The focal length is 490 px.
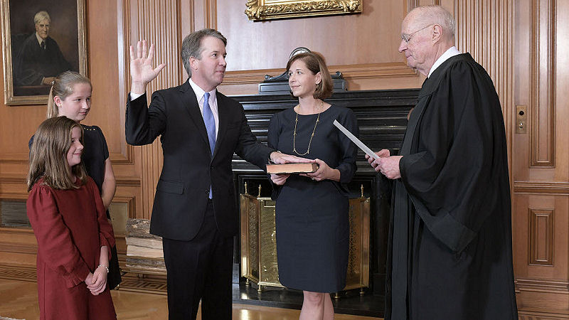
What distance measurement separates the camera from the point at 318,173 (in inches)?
105

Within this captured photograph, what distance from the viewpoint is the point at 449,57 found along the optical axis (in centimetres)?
224

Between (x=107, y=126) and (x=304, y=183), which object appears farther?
(x=107, y=126)

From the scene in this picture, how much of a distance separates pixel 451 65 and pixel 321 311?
1.57 meters

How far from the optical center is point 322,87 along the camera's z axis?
2953 mm

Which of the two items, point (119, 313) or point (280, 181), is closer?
point (280, 181)

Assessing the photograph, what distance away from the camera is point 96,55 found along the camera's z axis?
5.29 meters

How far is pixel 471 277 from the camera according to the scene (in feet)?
6.89

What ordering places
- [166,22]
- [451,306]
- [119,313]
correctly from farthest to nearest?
[166,22], [119,313], [451,306]

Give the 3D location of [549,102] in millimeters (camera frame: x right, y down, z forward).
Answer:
(2202, -482, 4066)

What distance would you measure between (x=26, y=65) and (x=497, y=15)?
16.0ft

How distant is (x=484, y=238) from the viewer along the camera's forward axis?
7.00 feet

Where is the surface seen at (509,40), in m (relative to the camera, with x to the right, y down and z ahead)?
(1.87, -0.99, 4.07)

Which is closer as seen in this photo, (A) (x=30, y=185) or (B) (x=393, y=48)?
(A) (x=30, y=185)

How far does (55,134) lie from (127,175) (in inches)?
113

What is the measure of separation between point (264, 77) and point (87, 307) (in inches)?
109

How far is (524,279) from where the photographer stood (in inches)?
164

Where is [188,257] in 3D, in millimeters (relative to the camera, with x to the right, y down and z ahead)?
(-494, 501, 2508)

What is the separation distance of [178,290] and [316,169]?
958mm

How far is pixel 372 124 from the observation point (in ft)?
13.8

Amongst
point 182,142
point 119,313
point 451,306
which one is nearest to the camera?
point 451,306

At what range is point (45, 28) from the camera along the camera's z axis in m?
5.37

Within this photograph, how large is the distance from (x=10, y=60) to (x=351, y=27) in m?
3.86
